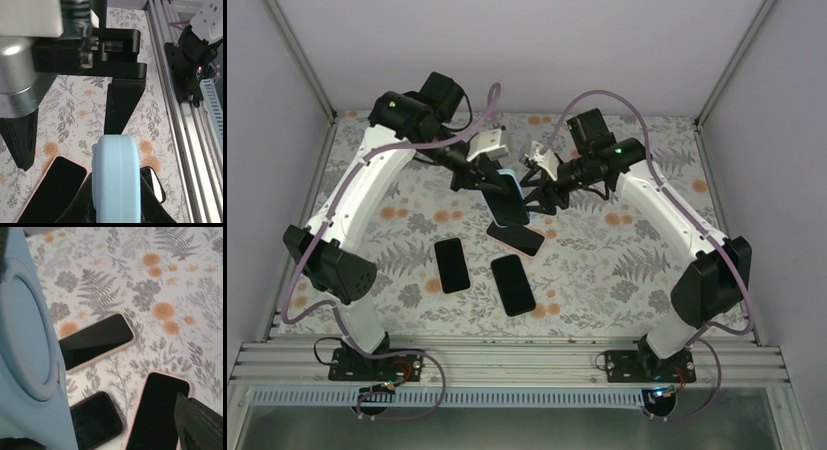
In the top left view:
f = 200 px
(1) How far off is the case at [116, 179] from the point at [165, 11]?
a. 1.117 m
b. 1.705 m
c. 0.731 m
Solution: c. 0.731 m
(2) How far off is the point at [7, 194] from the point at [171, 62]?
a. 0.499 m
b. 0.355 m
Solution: a. 0.499 m
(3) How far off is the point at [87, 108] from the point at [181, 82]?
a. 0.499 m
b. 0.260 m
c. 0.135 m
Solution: b. 0.260 m
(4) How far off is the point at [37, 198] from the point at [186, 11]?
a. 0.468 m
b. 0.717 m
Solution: b. 0.717 m
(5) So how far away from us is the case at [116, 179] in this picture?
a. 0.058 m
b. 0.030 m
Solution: a. 0.058 m
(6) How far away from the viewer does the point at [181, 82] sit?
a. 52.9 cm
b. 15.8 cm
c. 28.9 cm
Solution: a. 52.9 cm
